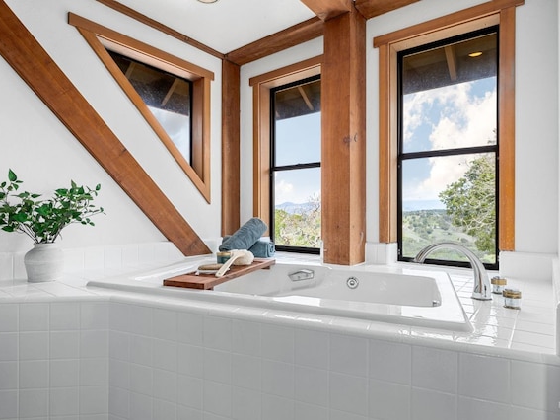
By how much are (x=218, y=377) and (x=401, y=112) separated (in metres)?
2.03

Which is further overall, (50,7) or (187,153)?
(187,153)

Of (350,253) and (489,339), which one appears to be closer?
(489,339)

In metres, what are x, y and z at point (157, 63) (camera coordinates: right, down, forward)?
(-0.93, -1.11, 2.52)

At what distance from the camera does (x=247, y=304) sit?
4.19ft

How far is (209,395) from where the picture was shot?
4.00ft

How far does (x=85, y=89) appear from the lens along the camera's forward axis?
2.03 m

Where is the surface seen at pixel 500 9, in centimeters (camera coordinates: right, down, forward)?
(125, -114, 190)

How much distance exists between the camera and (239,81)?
10.0 ft

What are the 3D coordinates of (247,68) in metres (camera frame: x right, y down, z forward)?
(-0.29, -1.28, 3.00)

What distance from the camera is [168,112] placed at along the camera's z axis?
104 inches

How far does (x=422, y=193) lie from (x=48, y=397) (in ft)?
7.53

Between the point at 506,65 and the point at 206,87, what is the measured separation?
2122mm

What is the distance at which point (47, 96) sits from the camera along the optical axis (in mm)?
1857

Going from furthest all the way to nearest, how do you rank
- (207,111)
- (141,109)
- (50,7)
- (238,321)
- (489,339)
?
(207,111) → (141,109) → (50,7) → (238,321) → (489,339)

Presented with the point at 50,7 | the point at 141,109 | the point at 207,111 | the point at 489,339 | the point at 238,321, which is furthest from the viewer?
the point at 207,111

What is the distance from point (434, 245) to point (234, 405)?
3.32 feet

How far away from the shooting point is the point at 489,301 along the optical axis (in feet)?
4.57

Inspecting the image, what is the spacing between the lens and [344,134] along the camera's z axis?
7.24 feet

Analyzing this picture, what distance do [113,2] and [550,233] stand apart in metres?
2.97

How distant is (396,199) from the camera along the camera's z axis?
92.5 inches

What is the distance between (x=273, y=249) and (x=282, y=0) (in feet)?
5.72

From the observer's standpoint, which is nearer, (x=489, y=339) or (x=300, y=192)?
(x=489, y=339)
